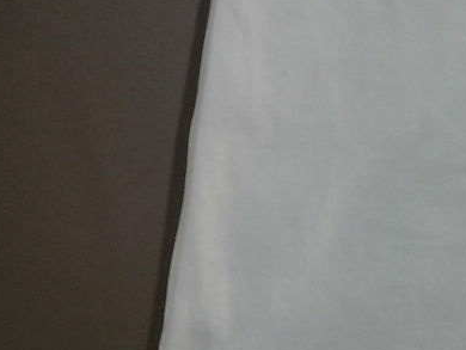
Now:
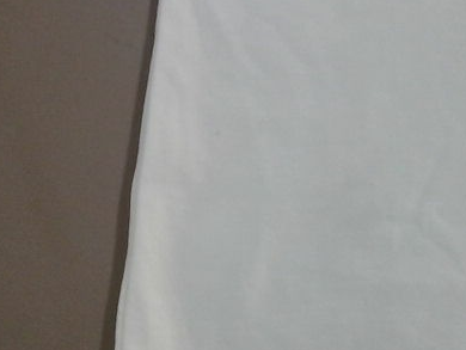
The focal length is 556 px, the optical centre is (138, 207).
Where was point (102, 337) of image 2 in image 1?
[155, 291]
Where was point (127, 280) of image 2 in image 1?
[183, 231]
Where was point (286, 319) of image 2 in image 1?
[352, 277]
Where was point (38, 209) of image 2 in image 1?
[89, 153]
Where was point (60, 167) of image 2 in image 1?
[112, 108]
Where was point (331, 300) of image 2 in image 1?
[401, 258]
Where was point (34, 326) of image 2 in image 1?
[83, 278]
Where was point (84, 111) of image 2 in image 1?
[138, 47]
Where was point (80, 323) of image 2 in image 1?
[133, 275]
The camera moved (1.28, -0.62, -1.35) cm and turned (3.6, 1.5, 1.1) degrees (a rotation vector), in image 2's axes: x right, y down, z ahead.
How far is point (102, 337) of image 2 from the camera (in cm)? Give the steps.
Match in image 1: (155, 291)
Lens distortion: small
Without the rotation = (155, 291) rotated by (-3.6, -1.5, -1.1) degrees = (143, 327)
Shift in x = 143 - 102 = 41 px
Pixels from centre = 143 - 138 = 5 px
Depth = (focal length · move right - pixels from centre · move ahead) / shift = (556 · 1.28 - 5 · (-1.35)) / 41 = (711.68 - (-6.75)) / 41 = 718.43 / 41 = 17.5 cm
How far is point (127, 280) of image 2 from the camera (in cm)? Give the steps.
Match in image 1: (183, 231)
Lens distortion: small
Without the rotation = (183, 231) rotated by (-3.6, -1.5, -1.1) degrees = (169, 265)
Shift in x = 169 - 127 = 42 px
Pixels from centre = 169 - 138 = 31 px
Depth = (focal length · move right - pixels from centre · move ahead) / shift = (556 · 1.28 - 31 · (-1.35)) / 42 = (711.68 - (-41.85)) / 42 = 753.53 / 42 = 17.9 cm
